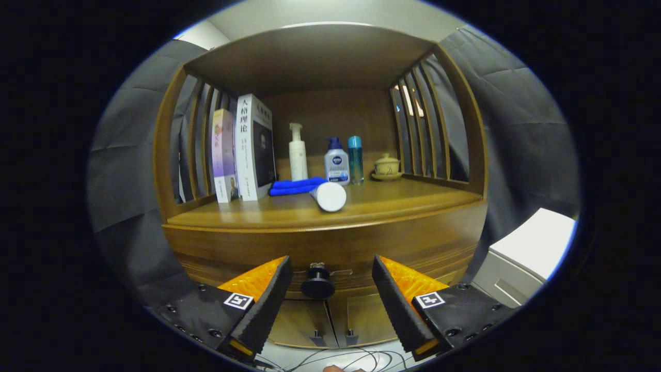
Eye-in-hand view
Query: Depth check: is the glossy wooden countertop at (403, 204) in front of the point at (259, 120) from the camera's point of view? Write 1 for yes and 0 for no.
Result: 1
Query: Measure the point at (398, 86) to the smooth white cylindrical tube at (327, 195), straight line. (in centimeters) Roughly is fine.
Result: 49 centimeters.
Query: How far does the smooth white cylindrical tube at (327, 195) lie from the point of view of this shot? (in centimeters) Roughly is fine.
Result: 21 centimeters.
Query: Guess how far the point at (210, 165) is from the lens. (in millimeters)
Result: 316 millimeters.
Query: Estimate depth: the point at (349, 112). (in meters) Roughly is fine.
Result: 0.50 meters.
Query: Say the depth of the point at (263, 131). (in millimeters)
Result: 371 millimeters.
